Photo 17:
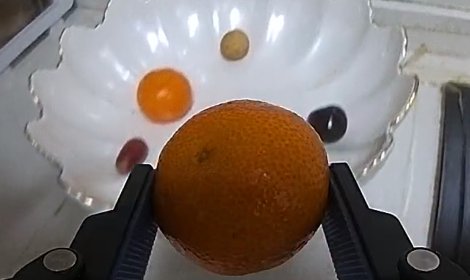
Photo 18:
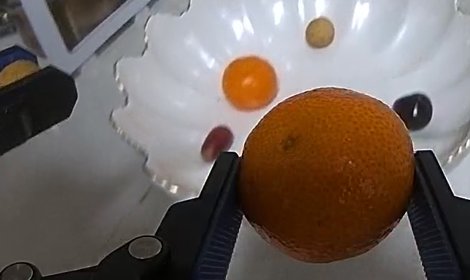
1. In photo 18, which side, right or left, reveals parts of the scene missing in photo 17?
left
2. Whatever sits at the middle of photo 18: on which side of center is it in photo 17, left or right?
left
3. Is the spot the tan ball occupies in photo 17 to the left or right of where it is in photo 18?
left
